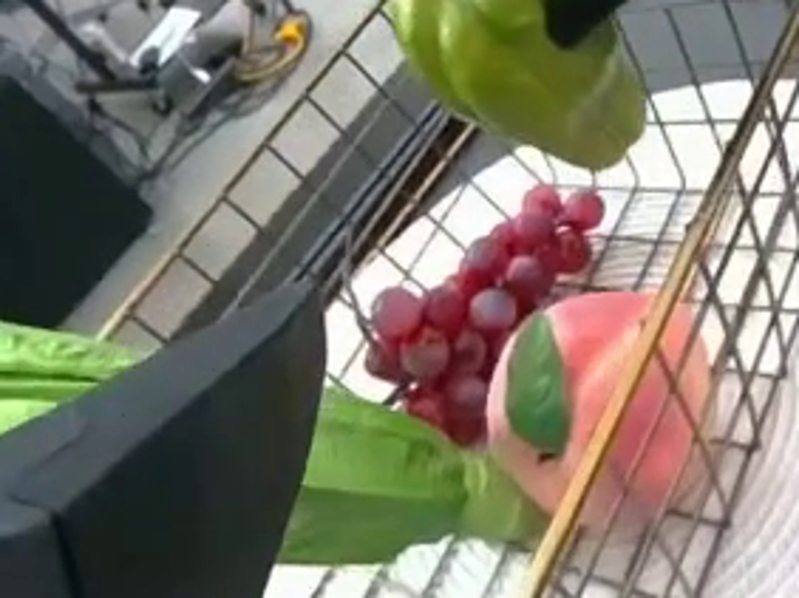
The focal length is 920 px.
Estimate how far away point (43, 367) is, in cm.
28.3
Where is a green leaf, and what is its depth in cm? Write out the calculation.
Pixel: (536, 367)
Edges: (525, 324), (544, 453)
Apparent size = √((544 - 525)² + (453 - 324)²) = 130 px
True size ≈ 4.1 cm
Depth = focal length · true size / apparent size = 920 · 4.1 / 130 = 29.0 cm
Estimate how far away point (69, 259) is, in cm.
252.2
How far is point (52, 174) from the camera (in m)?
2.49
